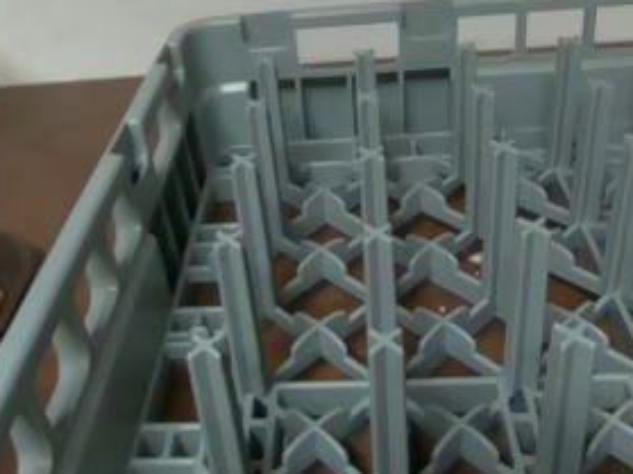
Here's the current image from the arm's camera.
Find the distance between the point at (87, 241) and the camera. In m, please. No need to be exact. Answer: Roughly 0.26 m.
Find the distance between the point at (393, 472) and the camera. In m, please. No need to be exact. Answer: Roughly 0.25 m.
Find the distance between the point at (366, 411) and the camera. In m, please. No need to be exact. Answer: Roughly 0.29 m.
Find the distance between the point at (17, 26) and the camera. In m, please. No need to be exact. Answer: Roughly 0.60 m.
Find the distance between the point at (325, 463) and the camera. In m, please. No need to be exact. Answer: Roughly 0.27 m.
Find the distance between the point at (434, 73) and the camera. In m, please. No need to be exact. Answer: Roughly 0.43 m.
